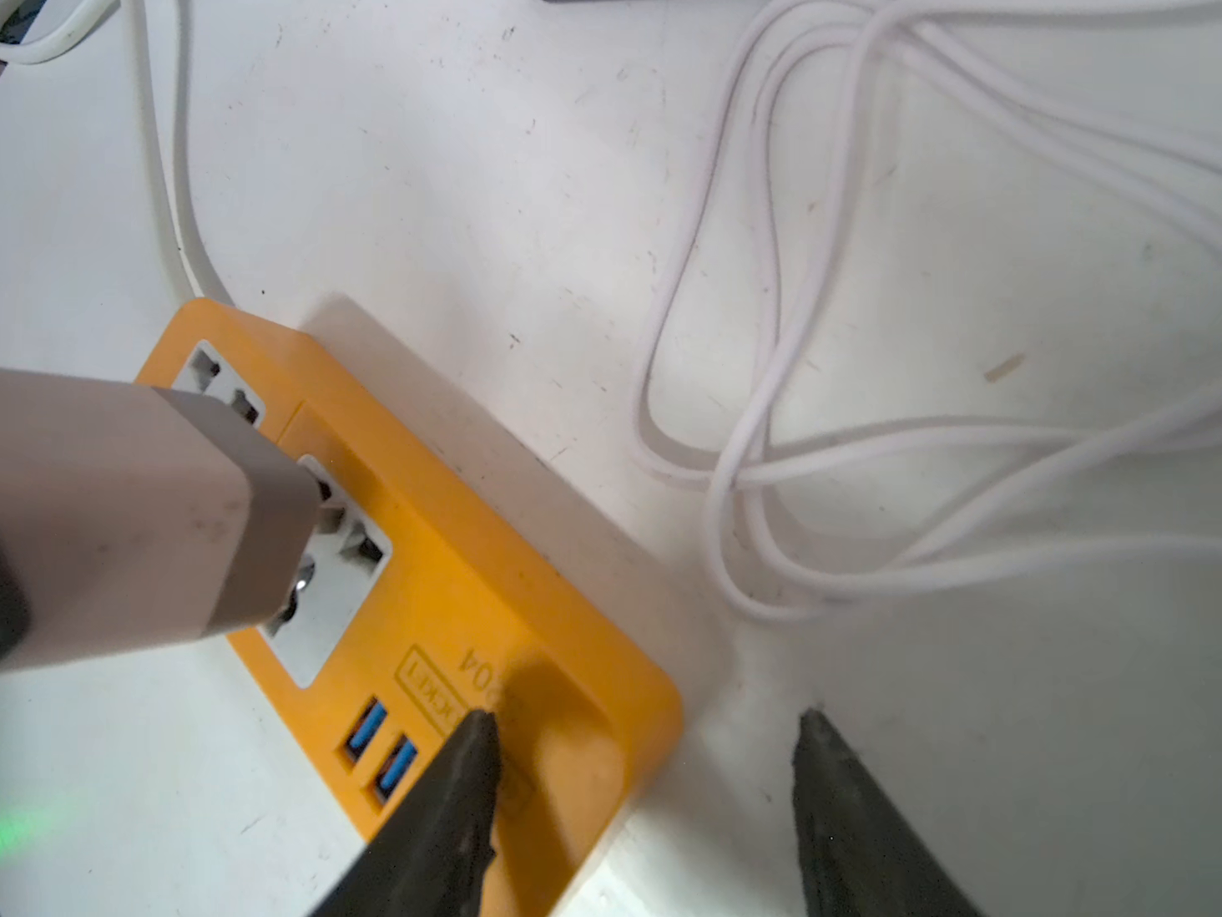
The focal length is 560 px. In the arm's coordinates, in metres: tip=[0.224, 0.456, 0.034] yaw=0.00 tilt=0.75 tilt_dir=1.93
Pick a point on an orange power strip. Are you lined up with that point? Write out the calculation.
Orange power strip: pixel (496, 600)
Going straight down, the gripper lands at: (641, 741)
Gap right in the picture ≈ -0.026 m
Gap up in the picture ≈ 0.020 m
Picture right, in the arm's axes = (cos(yaw), sin(yaw)) = (cos(0.00), sin(0.00)) = (1.000, 0.000)
Picture up, in the arm's axes = (-sin(yaw), cos(yaw)) = (0.000, 1.000)
Move = gap right · picture right + gap up · picture up = -0.026 · (1.000, 0.000) + 0.020 · (0.000, 1.000) = (-0.026, 0.020) m
Target = tip + move = (0.224, 0.456) + (-0.026, 0.020) = (0.198, 0.476) m
Distance to move = √((-0.026)² + 0.020²) = 0.033 m
Lined up (within 0.02 m)? 0.033 ≥ 0.02, so no
